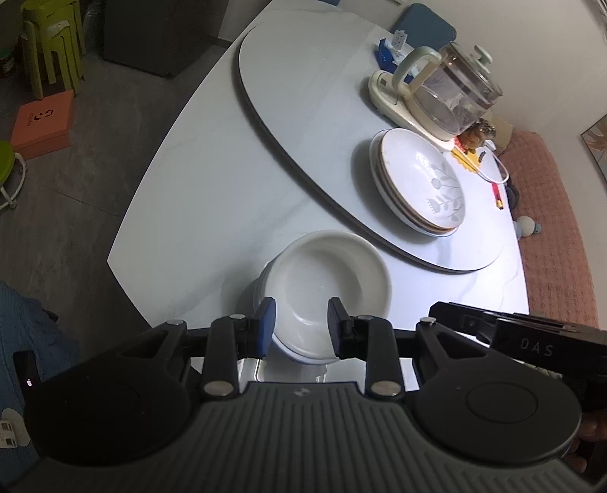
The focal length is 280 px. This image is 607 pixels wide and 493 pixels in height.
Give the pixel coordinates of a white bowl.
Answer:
(326, 281)

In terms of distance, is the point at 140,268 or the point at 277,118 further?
the point at 277,118

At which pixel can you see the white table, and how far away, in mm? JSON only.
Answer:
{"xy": [209, 171], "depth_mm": 345}

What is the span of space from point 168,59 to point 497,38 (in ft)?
6.692

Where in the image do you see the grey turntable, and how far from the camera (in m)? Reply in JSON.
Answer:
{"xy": [304, 95], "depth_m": 0.453}

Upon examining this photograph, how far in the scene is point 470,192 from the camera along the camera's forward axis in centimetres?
56.5

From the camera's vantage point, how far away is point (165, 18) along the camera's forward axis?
3.183 ft

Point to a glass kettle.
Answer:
[448,87]

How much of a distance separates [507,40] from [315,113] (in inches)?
73.26

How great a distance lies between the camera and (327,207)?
1.302 feet

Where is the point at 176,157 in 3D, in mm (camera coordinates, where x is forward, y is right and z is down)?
(334, -164, -105)

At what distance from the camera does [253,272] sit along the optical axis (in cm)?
31.8

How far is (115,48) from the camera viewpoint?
1116 mm

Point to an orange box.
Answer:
(42, 121)

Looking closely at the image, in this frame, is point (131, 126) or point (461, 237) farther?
point (131, 126)

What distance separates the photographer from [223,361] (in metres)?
0.073

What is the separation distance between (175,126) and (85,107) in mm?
1332

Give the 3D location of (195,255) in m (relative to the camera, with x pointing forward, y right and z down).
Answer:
(0.297, -0.118, 0.018)

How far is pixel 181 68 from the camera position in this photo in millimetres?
1380

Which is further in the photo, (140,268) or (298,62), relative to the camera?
(298,62)

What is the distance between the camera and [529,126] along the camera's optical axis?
1612 millimetres

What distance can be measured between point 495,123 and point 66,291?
8.655ft
